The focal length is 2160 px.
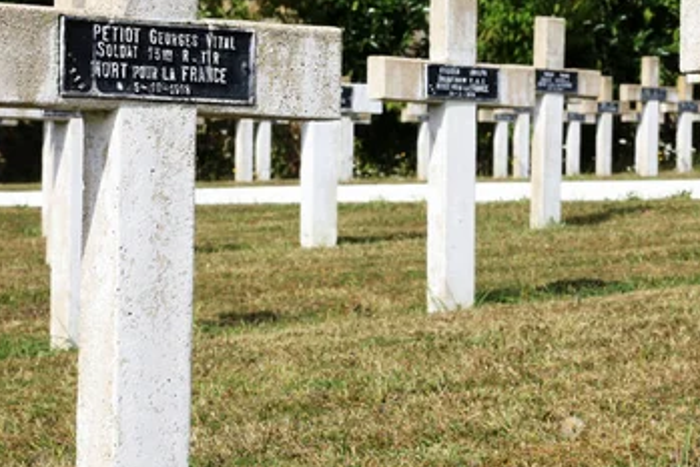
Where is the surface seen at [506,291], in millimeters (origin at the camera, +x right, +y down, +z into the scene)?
(990, 369, 13680)

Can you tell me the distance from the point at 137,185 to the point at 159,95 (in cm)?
27

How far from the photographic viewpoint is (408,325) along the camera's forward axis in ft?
38.2

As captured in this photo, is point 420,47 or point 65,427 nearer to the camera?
point 65,427

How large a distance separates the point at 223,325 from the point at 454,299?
4.79 feet

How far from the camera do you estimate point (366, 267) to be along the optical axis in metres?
15.2

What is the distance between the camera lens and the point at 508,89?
541 inches

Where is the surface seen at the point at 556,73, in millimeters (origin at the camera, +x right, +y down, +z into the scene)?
(1732, -1346, 18065)

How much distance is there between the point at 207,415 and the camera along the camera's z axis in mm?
8936

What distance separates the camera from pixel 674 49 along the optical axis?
32.0 metres

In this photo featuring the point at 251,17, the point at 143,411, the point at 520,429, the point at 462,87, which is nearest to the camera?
the point at 143,411

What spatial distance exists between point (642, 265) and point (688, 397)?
602 cm

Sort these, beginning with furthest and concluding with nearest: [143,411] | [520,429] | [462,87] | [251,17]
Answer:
[251,17] > [462,87] > [520,429] > [143,411]

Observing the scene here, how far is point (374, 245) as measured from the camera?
1702 centimetres

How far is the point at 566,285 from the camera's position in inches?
544

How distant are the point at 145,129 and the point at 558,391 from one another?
365cm

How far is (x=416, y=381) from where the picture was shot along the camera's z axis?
377 inches

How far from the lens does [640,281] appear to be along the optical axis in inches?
552

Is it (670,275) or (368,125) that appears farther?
(368,125)

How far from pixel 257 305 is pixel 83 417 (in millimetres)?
7065

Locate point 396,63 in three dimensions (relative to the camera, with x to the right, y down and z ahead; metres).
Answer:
(0.28, -1.02, 12.98)

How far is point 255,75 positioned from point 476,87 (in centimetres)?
697

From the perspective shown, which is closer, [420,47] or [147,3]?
[147,3]
